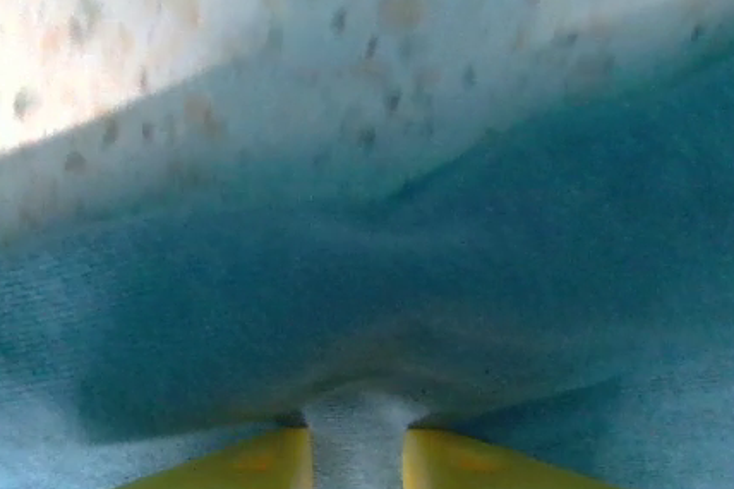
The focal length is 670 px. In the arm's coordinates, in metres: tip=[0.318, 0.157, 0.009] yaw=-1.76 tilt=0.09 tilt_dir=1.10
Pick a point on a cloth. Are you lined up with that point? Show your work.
Cloth: pixel (640, 295)
Going straight down, the gripper lands at: (360, 458)
Error right in the picture: about 0.030 m
Error up in the picture: about 0.032 m
Picture right, in the arm's axes = (cos(yaw), sin(yaw)) = (cos(-1.76), sin(-1.76)) = (-0.188, -0.982)
Picture up, in the arm's axes = (-sin(yaw), cos(yaw)) = (0.982, -0.188)
Move = error right * picture right + error up * picture up = 0.030 * (-0.188, -0.982) + 0.032 * (0.982, -0.188) = (0.026, -0.035) m
New position = tip + move = (0.318, 0.157) + (0.026, -0.035) = (0.344, 0.122) m
Distance to move = sqrt(0.026^2 + (-0.035)^2) = 0.044 m
Lined up (within 0.02 m)? 0.044 >= 0.02, so no
